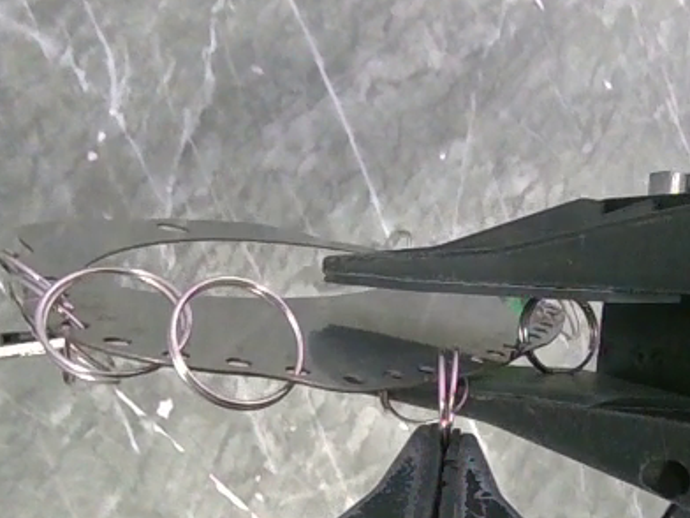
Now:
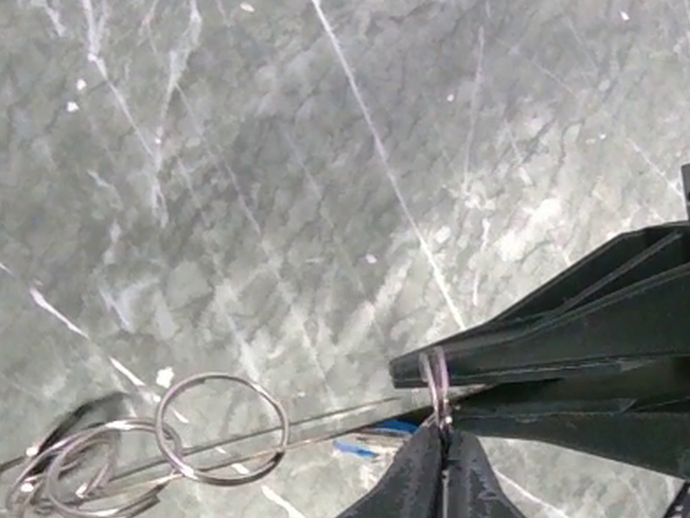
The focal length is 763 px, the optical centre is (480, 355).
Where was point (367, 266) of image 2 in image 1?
hidden
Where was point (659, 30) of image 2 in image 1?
[640, 99]
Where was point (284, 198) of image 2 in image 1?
[283, 244]
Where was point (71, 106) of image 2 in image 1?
[91, 155]
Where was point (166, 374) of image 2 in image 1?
[166, 405]
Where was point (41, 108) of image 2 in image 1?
[63, 156]
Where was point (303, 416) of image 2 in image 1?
[293, 449]
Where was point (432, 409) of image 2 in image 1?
moved
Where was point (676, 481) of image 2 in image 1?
out of view
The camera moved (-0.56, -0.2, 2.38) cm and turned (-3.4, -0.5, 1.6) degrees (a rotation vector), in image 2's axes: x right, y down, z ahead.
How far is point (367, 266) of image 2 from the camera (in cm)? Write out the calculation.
Match in image 1: hidden, so can't triangulate
Depth ≈ 37.6 cm
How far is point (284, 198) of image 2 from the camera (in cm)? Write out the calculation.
Match in image 1: (283, 244)
Lens distortion: small
Without the rotation = (283, 244) rotated by (3.4, 0.5, -1.6) degrees = (284, 203)
Parallax in y = 203 - 198 = 5 px, too small to triangulate
Depth ≈ 36.0 cm
